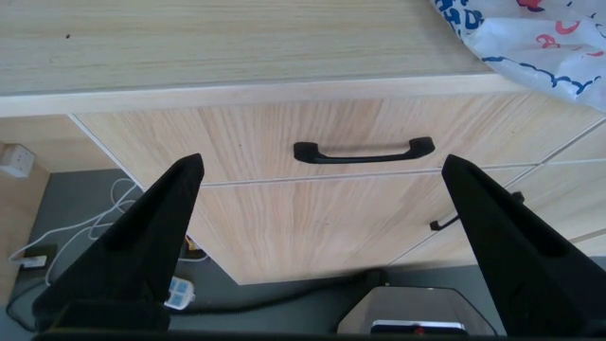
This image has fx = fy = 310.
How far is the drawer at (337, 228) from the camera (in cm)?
48.5
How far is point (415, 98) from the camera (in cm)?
21.7
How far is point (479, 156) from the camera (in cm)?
30.8
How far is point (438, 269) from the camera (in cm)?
92.9
